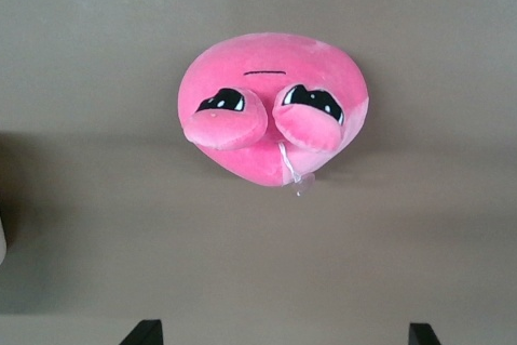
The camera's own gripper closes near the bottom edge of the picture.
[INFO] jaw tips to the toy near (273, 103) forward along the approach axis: 18.7 centimeters
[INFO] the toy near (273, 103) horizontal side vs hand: left
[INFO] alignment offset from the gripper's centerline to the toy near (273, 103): 2.3 centimeters to the left, 10.2 centimeters up
